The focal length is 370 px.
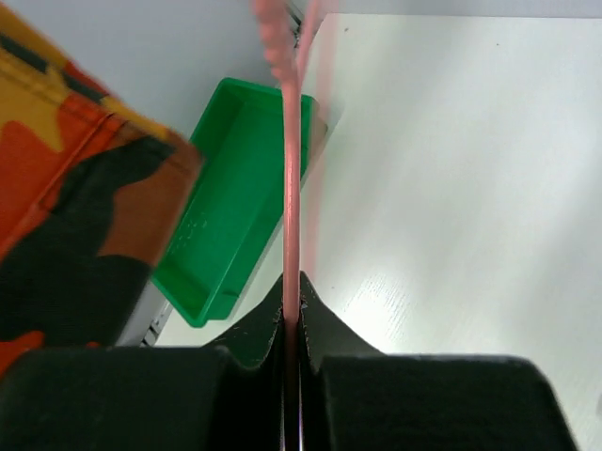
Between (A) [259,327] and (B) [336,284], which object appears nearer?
(A) [259,327]

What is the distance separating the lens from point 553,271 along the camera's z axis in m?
0.348

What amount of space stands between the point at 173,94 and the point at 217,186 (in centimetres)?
17.1

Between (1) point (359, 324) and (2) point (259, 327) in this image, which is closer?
(2) point (259, 327)

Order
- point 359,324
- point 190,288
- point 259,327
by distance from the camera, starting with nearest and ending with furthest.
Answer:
point 259,327 < point 359,324 < point 190,288

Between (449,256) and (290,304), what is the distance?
343mm

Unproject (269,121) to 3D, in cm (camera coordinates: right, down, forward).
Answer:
(-5.5, -18.7, 64.2)

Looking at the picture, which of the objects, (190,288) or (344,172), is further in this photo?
(190,288)

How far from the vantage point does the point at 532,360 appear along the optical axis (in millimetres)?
338

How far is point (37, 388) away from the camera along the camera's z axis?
3.2 centimetres

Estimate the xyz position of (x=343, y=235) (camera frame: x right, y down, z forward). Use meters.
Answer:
(0.057, 0.009, 0.494)

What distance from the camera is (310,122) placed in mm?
545

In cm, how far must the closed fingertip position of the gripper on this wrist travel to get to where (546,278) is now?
31.3

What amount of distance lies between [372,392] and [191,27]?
0.677 m

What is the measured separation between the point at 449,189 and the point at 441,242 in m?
0.065

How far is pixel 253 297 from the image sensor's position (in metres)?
0.555

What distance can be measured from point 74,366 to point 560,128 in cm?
46.5

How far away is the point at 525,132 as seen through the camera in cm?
39.7

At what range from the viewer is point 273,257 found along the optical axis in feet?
1.815

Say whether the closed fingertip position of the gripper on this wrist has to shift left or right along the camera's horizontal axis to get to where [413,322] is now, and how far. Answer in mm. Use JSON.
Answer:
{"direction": "right", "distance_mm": 129}

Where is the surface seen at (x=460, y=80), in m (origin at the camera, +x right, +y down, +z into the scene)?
(0.200, -0.186, 0.457)

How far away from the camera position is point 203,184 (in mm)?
702

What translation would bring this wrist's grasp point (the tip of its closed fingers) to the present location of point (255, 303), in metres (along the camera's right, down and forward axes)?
(-0.064, 0.091, 0.400)

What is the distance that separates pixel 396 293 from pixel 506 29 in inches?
13.61

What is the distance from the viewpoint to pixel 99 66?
524 mm

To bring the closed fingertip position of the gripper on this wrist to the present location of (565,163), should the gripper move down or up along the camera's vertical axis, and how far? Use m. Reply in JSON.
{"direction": "up", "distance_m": 0.085}

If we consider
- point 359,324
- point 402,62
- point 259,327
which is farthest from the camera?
point 402,62
